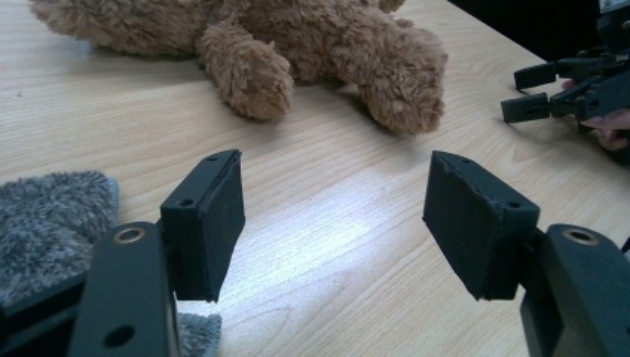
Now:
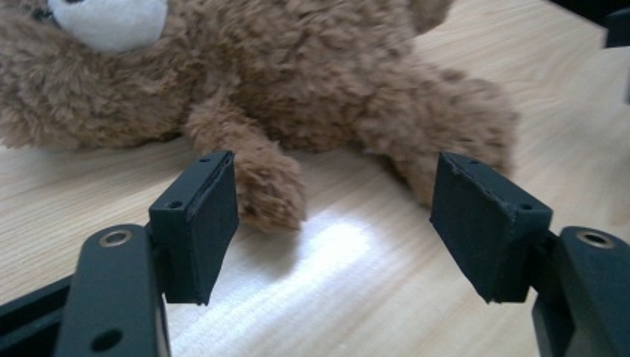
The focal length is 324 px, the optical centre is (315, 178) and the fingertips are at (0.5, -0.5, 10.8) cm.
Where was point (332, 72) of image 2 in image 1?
[319, 4]
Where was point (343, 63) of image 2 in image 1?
[327, 1]
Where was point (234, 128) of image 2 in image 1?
[241, 38]
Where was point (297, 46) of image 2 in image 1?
out of view
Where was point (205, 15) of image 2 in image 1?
out of view
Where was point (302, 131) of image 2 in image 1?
[291, 54]
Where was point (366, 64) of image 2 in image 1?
[343, 3]
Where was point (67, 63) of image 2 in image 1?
out of view
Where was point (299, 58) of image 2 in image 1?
out of view
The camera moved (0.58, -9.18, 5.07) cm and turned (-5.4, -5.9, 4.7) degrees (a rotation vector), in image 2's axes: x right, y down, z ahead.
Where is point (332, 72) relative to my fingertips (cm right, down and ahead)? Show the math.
In image 1: (319, 4)
Lens distortion: small
Without the rotation = (319, 4) rotated by (5.4, 5.9, -4.7) degrees = (337, -40)
Shift in y = -40 - 72 = -112 px
Pixels from centre = -40 - 178 = -218 px
Depth = (focal length × move down - pixels from centre × move ahead) / shift = (324 × (-9.18) - (-218) × 5.07) / (-112) = (-2974.32 - (-1105.26)) / (-112) = -1869.06 / (-112) = 16.7 cm
Right of the camera = (x - centre x) × depth / focal length = (332 - 315) × 16.7 / 324 = 0.9 cm
Down from the camera = (y - centre y) × depth / focal length = (72 - 178) × 16.7 / 324 = -5.5 cm
From the fingertips = (right, down, depth) - fingertips = (0.9, -5.5, 16.7) - (0.5, -0.5, 10.8) = (0.4, -5.0, 5.9) cm
Between the fingers? no
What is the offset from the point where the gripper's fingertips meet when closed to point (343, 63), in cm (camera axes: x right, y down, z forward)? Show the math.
In image 1: (327, 1)
Lens distortion: small
Without the rotation = (327, 1) rotated by (5.4, 5.9, -4.7) degrees = (345, -44)
Shift in y = -44 - 63 = -107 px
Pixels from centre = -44 - 178 = -222 px
Depth = (focal length × move down - pixels from centre × move ahead) / shift = (324 × (-9.18) - (-222) × 5.07) / (-107) = (-2974.32 - (-1125.54)) / (-107) = -1848.78 / (-107) = 17.3 cm
Right of the camera = (x - centre x) × depth / focal length = (343 - 315) × 17.3 / 324 = 1.5 cm
Down from the camera = (y - centre y) × depth / focal length = (63 - 178) × 17.3 / 324 = -6.1 cm
From the fingertips = (right, down, depth) - fingertips = (1.5, -6.1, 17.3) - (0.5, -0.5, 10.8) = (1.0, -5.6, 6.5) cm
Between the fingers? no
